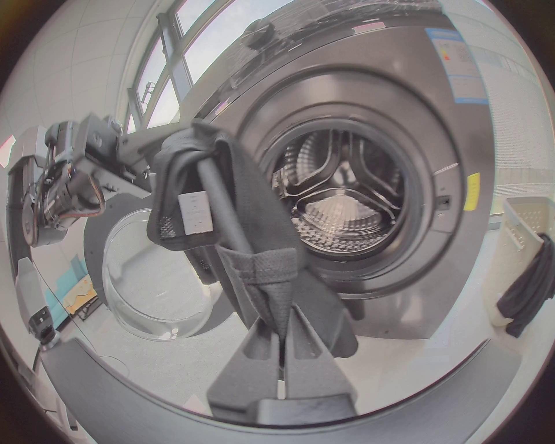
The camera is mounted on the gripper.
Give me the range from the camera to pixel (252,151).
27.3 centimeters.
Distance of pixel (356,107) from the lens?
15.9 centimeters.
How far apart, point to point, are pixel (369,212) and pixel (356,107)?
41.4 centimeters.
How much more distant from the viewpoint is pixel (370,206) than pixel (286,87)?
29.7 centimeters.
Which of these is closer to the viewer: pixel (369,102) or pixel (369,212)?
Pixel (369,102).
Depth of pixel (273,146) from the viewer?
24.2 centimeters.
